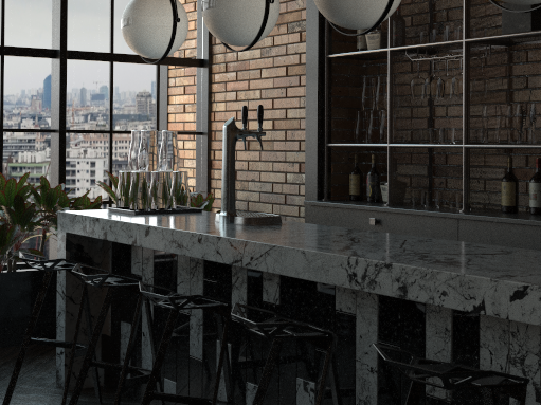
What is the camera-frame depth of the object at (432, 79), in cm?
536.5
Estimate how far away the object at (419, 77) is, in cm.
545.9
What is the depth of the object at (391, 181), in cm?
572.1
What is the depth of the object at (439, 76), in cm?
554.4
